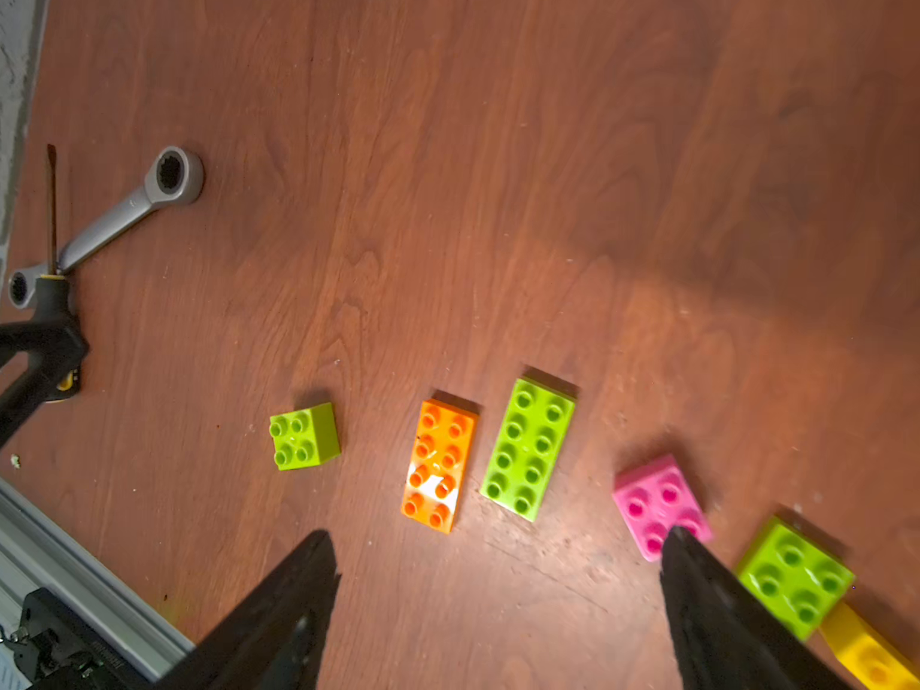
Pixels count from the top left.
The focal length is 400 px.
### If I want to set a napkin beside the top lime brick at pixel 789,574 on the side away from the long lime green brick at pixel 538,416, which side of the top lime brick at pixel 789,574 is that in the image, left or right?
right

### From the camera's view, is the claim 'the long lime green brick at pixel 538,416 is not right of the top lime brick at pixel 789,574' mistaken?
no

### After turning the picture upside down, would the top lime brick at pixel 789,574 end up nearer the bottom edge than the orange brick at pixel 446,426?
no

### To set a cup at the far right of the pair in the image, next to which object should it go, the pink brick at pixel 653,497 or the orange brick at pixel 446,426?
the pink brick

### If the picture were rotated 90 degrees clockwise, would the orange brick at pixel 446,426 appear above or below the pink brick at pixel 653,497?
above

